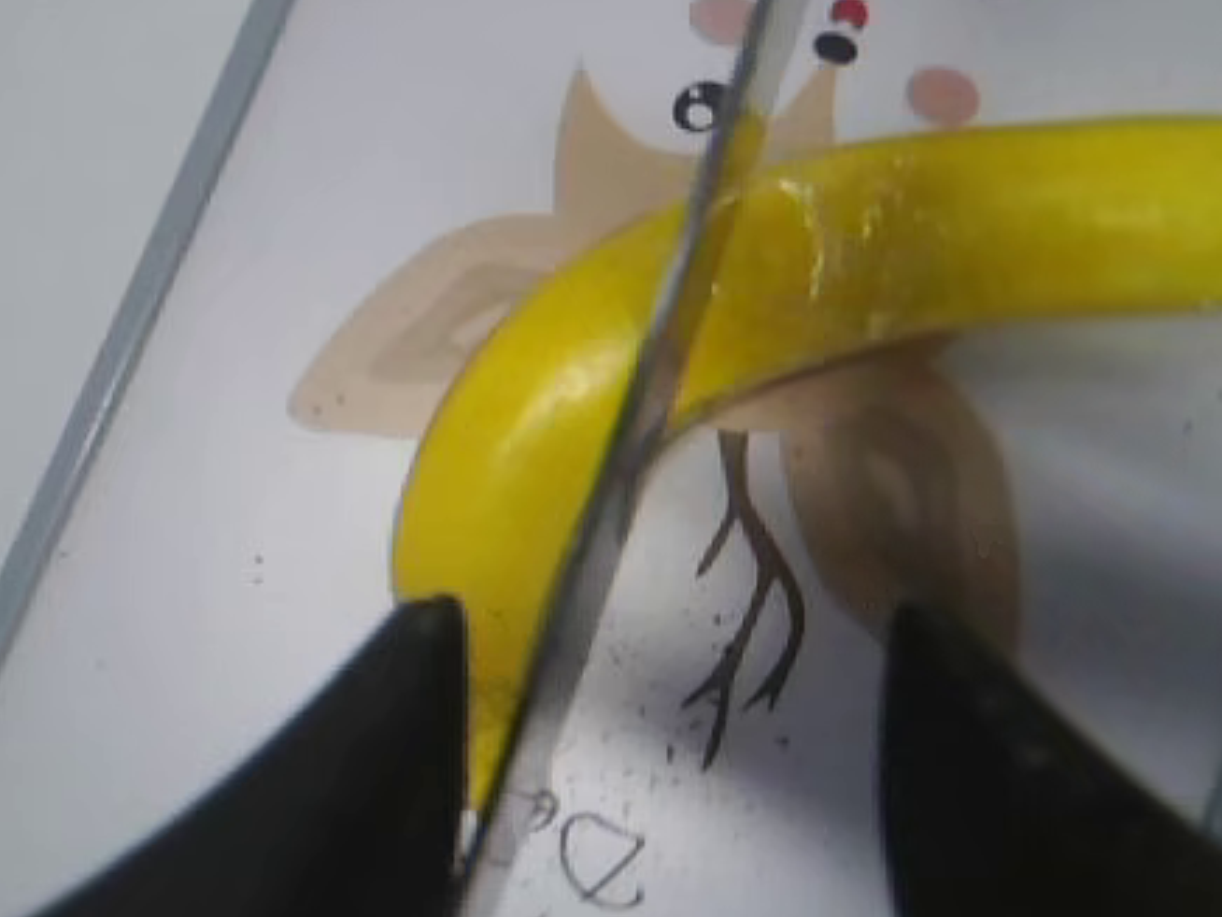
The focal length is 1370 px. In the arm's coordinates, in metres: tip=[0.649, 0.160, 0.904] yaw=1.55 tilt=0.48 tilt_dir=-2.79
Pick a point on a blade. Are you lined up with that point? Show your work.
Blade: pixel (702, 217)
Where the gripper would land: (792, 590)
Error right in the image ≈ -0.013 m
Error up in the image ≈ 0.063 m
Image right, in the arm's axes = (cos(yaw), sin(yaw)) = (cos(1.55), sin(1.55)) = (0.021, 1.000)
Image up, in the arm's axes = (-sin(yaw), cos(yaw)) = (-1.000, 0.021)
Move = error right · image right + error up · image up = -0.013 · (0.021, 1.000) + 0.063 · (-1.000, 0.021) = (-0.063, -0.012) m
New position = tip + move = (0.649, 0.160) + (-0.063, -0.012) = (0.586, 0.148) m
Distance to move = √((-0.063)² + (-0.012)²) = 0.064 m
Lined up (within 0.02 m)? 0.064 ≥ 0.02, so no
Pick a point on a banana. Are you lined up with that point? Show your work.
Banana: pixel (1013, 228)
Where the gripper would land: (792, 590)
Error right in the image ≈ 0.035 m
Error up in the image ≈ 0.059 m
Image right, in the arm's axes = (cos(yaw), sin(yaw)) = (cos(1.55), sin(1.55)) = (0.021, 1.000)
Image up, in the arm's axes = (-sin(yaw), cos(yaw)) = (-1.000, 0.021)
Move = error right · image right + error up · image up = 0.035 · (0.021, 1.000) + 0.059 · (-1.000, 0.021) = (-0.058, 0.036) m
New position = tip + move = (0.649, 0.160) + (-0.058, 0.036) = (0.591, 0.196) m
Distance to move = √((-0.058)² + 0.036²) = 0.068 m
Lined up (within 0.02 m)? 0.068 ≥ 0.02, so no
